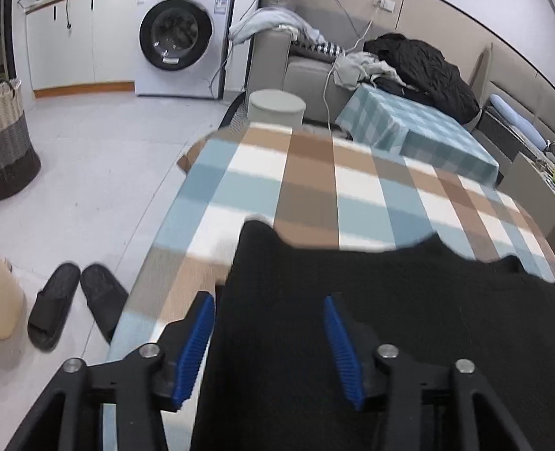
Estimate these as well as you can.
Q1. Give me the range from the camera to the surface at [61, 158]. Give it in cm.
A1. 114 cm

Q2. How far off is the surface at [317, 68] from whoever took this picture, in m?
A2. 1.41 m

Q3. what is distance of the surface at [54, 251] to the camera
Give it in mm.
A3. 768 mm

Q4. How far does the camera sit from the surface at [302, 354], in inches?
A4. 7 in

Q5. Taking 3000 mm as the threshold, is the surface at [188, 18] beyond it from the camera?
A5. nope

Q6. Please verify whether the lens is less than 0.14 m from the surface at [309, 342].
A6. nope

